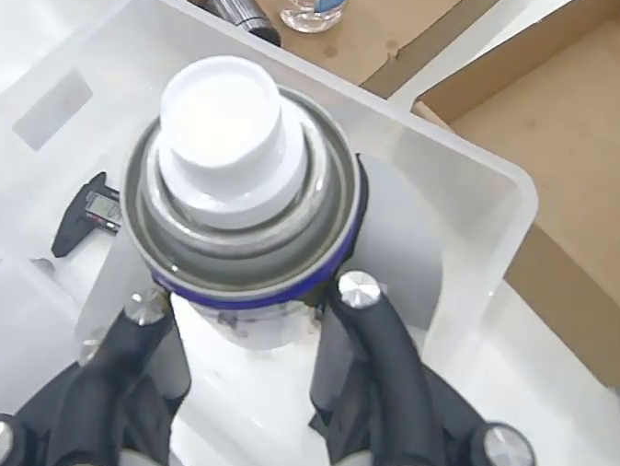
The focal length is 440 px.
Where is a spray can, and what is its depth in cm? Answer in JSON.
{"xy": [235, 195], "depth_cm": 6.8}
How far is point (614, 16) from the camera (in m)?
0.403
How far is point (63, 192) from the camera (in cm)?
35.0
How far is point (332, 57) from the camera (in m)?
0.398
